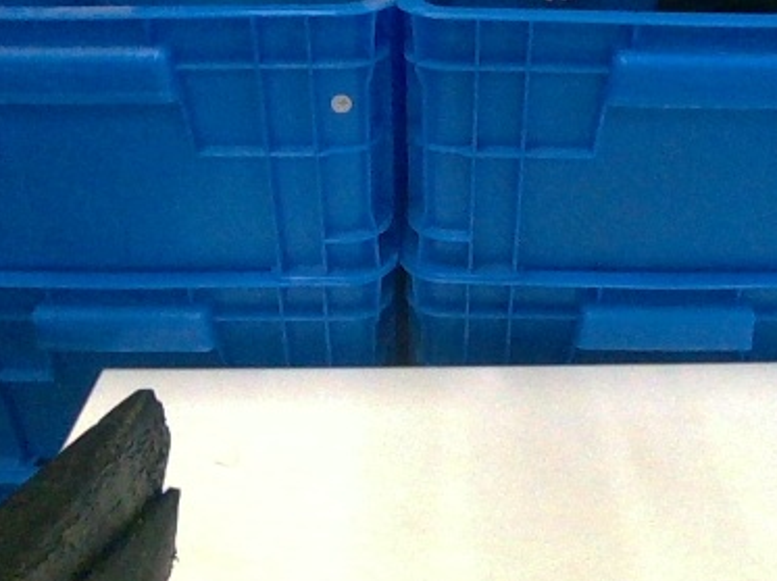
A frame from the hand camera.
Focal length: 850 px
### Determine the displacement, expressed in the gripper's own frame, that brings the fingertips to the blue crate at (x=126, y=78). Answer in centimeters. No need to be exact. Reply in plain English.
The hand-frame displacement from the fingertips to the blue crate at (x=126, y=78) is 16 cm to the left, 7 cm down and 31 cm forward.

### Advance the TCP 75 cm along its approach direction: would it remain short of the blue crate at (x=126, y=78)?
no

